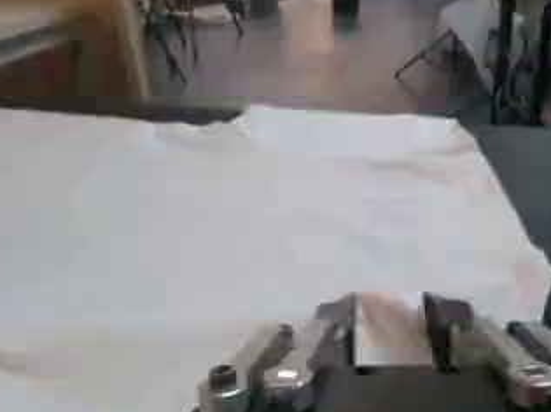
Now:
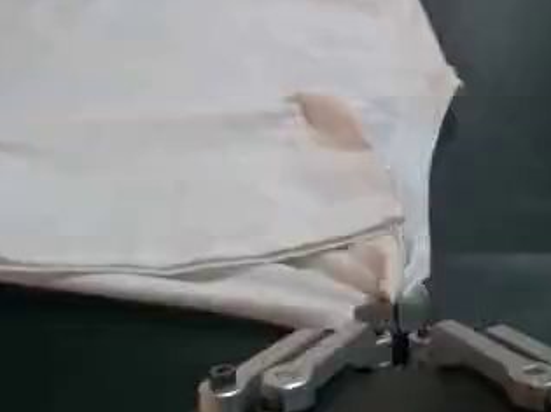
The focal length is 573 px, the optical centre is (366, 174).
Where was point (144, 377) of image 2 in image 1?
out of view
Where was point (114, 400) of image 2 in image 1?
out of view
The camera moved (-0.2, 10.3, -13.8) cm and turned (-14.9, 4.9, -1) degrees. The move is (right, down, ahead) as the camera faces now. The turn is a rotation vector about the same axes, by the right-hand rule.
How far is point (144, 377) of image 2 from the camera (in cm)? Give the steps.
In image 1: out of view, so can't triangulate
Depth ≈ 21.5 cm
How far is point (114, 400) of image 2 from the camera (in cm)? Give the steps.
In image 1: out of view, so can't triangulate
Depth ≈ 20.8 cm
